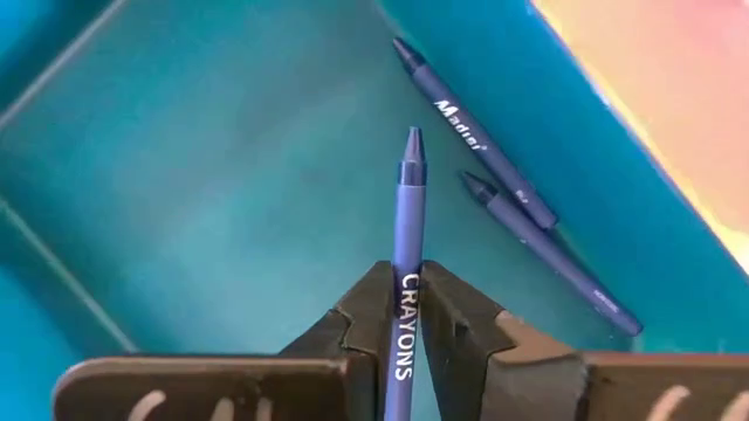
**What 3D move, in the hand's own frame, puts the fingertips on the blue wax crayon at (433, 87)?**
10 mm to the right, 52 mm up and 46 mm forward

